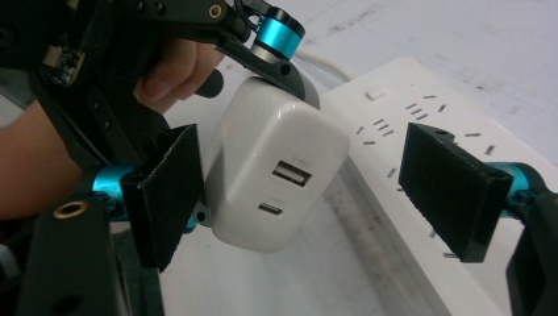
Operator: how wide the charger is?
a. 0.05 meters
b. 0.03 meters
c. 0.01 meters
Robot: a. 0.05 meters
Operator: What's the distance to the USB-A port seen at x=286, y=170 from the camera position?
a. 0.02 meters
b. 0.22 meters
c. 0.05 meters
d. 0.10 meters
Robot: d. 0.10 meters
